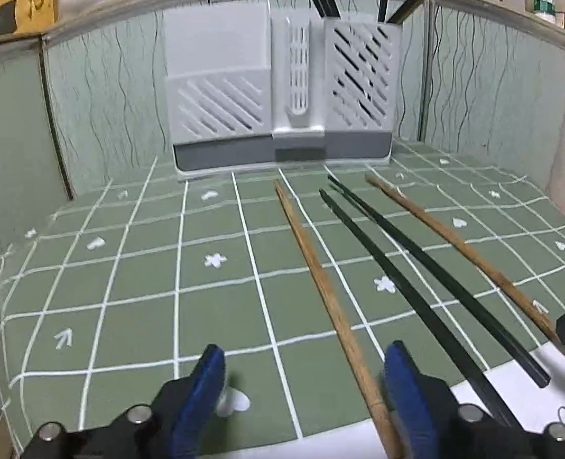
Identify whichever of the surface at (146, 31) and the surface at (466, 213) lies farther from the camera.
surface at (146, 31)
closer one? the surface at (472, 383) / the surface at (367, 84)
surface at (472, 383)
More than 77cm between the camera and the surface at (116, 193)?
nope
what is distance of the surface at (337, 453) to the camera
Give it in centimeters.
10.1
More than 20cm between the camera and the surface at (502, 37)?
yep
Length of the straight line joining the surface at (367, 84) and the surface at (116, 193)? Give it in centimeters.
28.7
